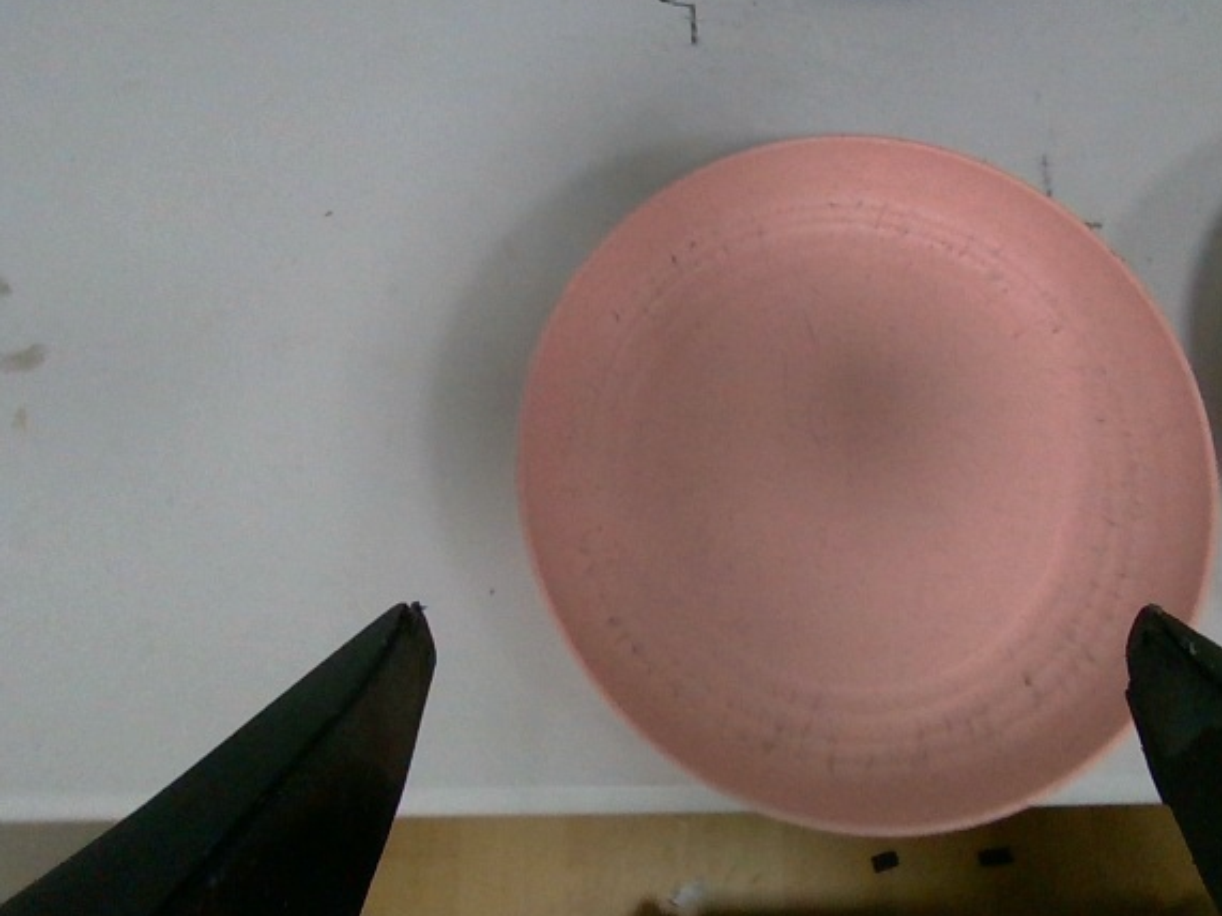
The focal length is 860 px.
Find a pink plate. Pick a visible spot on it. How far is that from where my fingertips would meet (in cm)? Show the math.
Where the fingertips would meet: pixel (759, 612), depth ≈ 10.2 cm
Pink plate: pixel (867, 486), depth ≈ 29.6 cm
Forward = object depth - fingertip depth = 29.6 - 10.2 = 19.4 cm
Right of the fingertips ≈ 5.5 cm
Down from the fingertips ≈ -0.2 cm
Total distance = √(forward² + right² + down²) = √(19.4² + 5.5² + (-0.2)²) = 20.2 cm
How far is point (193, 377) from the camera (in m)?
0.297
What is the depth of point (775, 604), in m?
0.284
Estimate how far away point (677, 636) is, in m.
0.276
